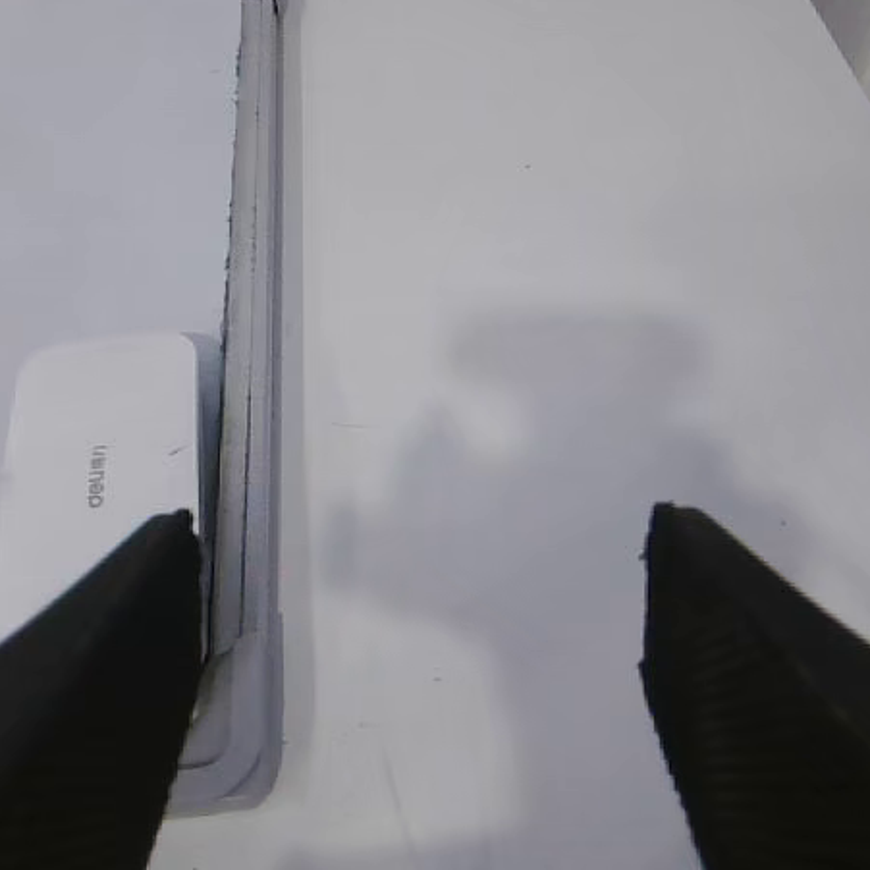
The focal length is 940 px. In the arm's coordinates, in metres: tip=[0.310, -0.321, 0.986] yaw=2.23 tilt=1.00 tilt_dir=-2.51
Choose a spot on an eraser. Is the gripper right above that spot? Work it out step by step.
Eraser: at (87, 483)
Where the gripper would land: (383, 803)
Offset right in the picture ≈ -0.092 m
Offset up in the picture ≈ 0.087 m
Picture right, in the arm's axes = (cos(yaw), sin(yaw)) = (cos(2.23), sin(2.23)) = (-0.612, 0.790)
Picture up, in the arm's axes = (-sin(yaw), cos(yaw)) = (-0.790, -0.612)
Move = offset right * picture right + offset up * picture up = -0.092 * (-0.612, 0.790) + 0.087 * (-0.790, -0.612) = (-0.012, -0.126) m
Target = tip + move = (0.310, -0.321) + (-0.012, -0.126) = (0.298, -0.447) m
Distance to move = sqrt((-0.012)^2 + (-0.126)^2) = 0.127 m
Lined up (within 0.02 m)? 0.127 >= 0.02, so no
